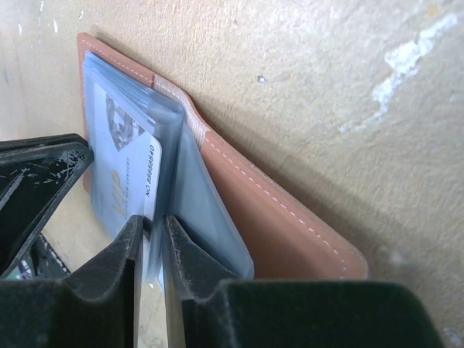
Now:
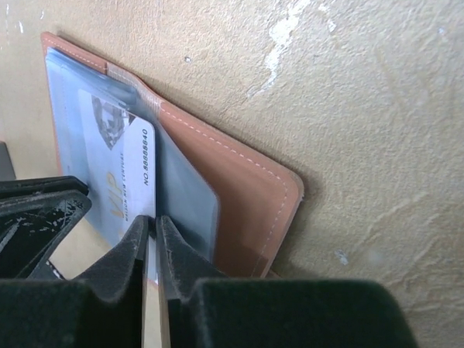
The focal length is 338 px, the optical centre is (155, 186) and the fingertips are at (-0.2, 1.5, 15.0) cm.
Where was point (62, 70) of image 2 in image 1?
[92, 73]
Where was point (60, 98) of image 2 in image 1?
[90, 103]
